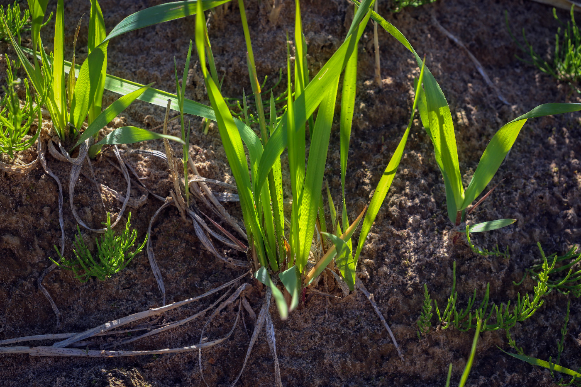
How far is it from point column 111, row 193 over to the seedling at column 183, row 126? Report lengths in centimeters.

10.4 cm

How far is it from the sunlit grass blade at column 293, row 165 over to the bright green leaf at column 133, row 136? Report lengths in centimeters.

9.7 cm

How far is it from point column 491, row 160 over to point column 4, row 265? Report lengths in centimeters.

31.5 cm

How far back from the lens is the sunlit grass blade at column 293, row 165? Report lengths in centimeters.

30.3 cm

